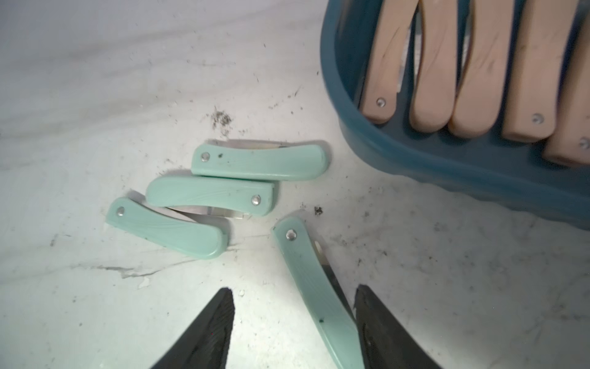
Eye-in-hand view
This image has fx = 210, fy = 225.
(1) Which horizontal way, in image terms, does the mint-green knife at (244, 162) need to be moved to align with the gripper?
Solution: Right.
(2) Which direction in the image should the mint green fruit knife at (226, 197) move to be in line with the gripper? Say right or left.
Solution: Right.
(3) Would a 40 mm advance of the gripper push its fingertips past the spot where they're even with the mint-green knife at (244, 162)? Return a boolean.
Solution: False
